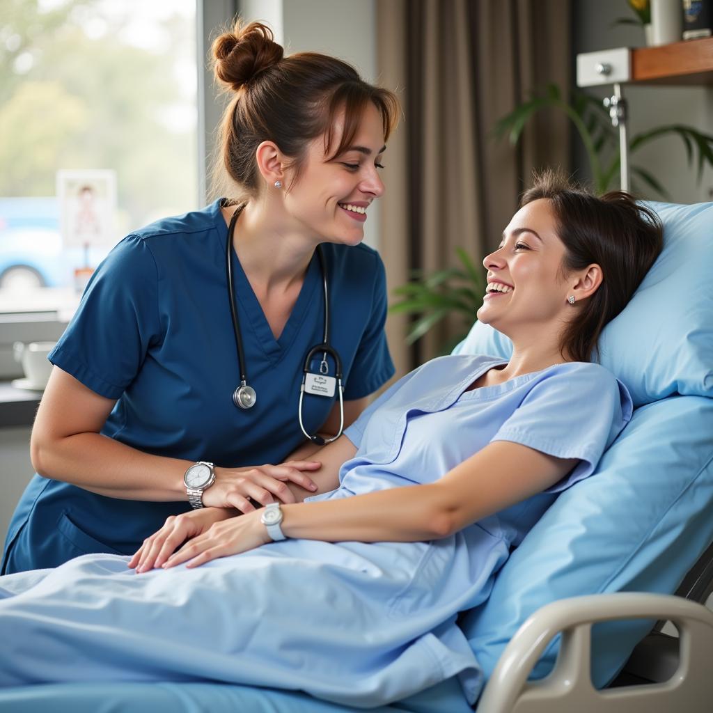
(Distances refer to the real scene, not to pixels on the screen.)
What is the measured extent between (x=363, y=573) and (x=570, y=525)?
303 millimetres

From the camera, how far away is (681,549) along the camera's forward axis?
1.39 metres

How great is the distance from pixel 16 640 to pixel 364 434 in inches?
28.8

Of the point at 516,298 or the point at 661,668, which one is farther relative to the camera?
the point at 516,298

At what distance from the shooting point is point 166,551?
146 centimetres

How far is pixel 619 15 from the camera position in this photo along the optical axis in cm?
334

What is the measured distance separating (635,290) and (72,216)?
200cm

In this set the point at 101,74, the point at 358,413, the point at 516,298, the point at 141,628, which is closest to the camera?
the point at 141,628

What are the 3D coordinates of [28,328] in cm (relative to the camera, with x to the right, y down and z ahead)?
(-104, -9, 304)

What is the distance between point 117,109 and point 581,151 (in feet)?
5.45

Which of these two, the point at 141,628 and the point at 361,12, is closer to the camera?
the point at 141,628

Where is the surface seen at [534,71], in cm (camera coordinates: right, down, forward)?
(63, -102, 339)

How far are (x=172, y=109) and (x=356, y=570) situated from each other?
2.31m

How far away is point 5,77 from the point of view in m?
2.94

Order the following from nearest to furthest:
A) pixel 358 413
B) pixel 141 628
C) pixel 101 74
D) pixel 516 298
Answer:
pixel 141 628, pixel 516 298, pixel 358 413, pixel 101 74

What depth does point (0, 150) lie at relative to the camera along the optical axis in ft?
9.74

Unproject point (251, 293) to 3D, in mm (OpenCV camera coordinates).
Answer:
(-197, -118, 1789)

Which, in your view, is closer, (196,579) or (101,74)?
(196,579)

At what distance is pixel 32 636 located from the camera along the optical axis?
1.16 metres

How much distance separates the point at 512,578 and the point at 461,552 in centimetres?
8

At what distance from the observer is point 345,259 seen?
195 cm

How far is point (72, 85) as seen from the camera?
306 cm

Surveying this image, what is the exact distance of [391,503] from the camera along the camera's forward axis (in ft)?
4.42
